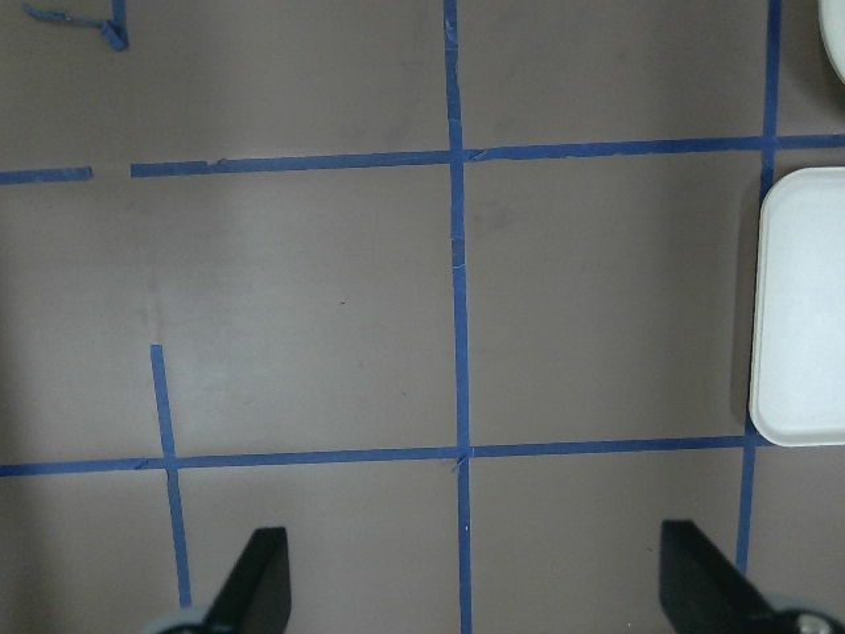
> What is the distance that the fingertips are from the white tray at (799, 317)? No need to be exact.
440mm
